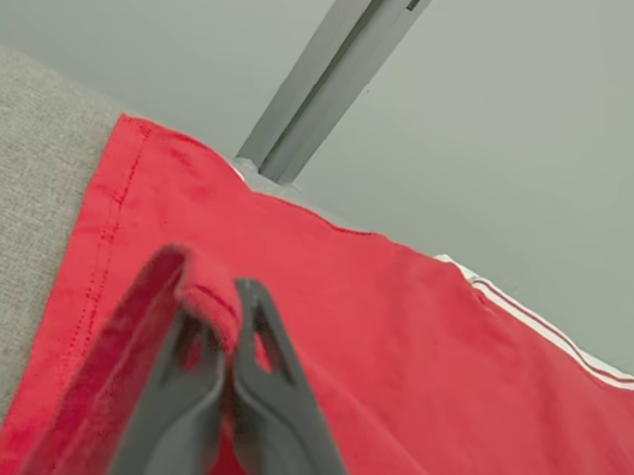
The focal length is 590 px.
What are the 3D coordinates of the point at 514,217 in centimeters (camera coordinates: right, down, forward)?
(24.2, -2.5, 78.3)

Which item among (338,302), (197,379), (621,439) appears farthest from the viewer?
(621,439)

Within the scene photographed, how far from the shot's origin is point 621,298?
891 millimetres

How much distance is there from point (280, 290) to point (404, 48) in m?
0.439

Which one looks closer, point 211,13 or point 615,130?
point 211,13

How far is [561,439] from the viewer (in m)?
0.327

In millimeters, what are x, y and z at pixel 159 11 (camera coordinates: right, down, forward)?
(-155, -226, 569)

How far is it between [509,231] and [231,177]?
55.1 cm

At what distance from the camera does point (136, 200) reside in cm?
25.1

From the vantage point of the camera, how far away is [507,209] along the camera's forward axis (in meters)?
0.775

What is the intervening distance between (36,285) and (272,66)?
0.483 meters

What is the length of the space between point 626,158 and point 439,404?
0.580 metres

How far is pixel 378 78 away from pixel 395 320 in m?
0.399

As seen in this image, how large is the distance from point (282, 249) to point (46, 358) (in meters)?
0.159

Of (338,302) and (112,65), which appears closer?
(338,302)

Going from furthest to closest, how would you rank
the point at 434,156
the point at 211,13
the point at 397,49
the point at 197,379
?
the point at 434,156, the point at 397,49, the point at 211,13, the point at 197,379

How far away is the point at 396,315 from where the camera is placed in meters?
0.323

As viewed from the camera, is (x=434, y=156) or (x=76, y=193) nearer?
(x=76, y=193)

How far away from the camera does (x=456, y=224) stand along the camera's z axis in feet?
2.554

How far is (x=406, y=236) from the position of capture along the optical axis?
2.553 feet

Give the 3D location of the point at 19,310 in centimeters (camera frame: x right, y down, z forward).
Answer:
(-9.6, 2.4, 17.5)

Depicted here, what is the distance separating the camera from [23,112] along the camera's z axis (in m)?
0.263

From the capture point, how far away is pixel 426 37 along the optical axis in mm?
637
